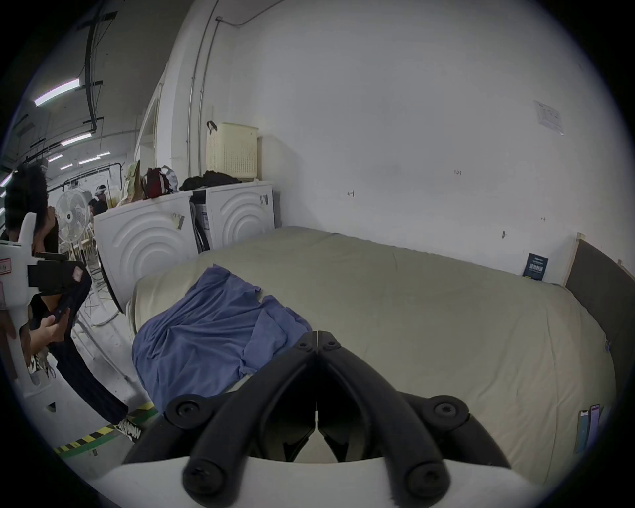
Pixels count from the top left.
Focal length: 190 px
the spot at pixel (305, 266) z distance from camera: 76.1 centimetres.
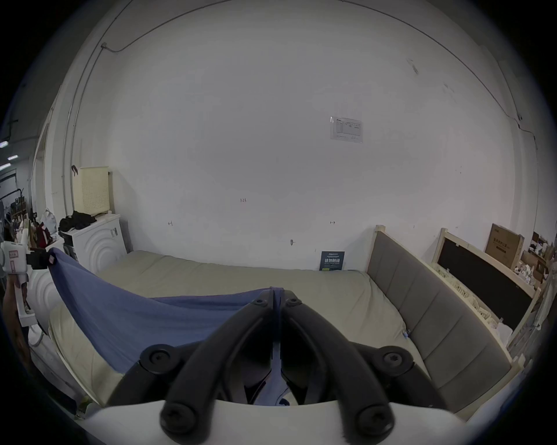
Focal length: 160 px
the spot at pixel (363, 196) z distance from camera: 103.1 centimetres.
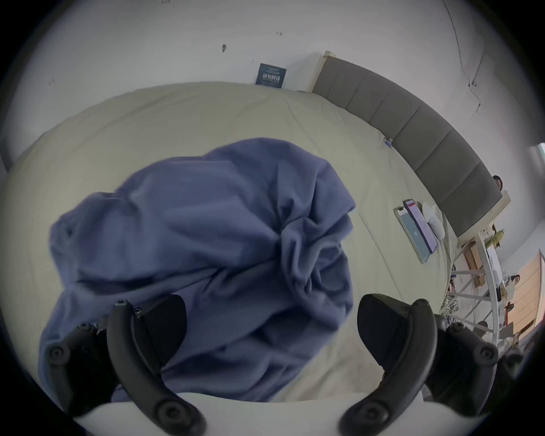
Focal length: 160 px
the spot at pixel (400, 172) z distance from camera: 43.7 centimetres.
